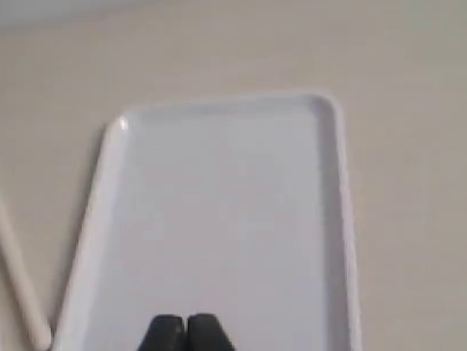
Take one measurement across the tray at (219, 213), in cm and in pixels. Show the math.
Real span ≈ 20.7 cm
Edge pixels: (79, 243), (354, 261)
Span in pixels = √((354 − 79)² + (261 − 243)²) = 276 px
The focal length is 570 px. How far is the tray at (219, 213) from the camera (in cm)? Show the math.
Distance = focal length × real span / span in pixels = 570 × 20.7 / 276 = 42.8 cm
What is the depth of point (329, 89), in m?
0.48
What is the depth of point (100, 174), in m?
0.48
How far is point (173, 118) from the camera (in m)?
0.51
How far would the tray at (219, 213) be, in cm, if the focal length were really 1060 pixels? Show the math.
Distance = focal length × real span / span in pixels = 1060 × 20.7 / 276 = 79.5 cm
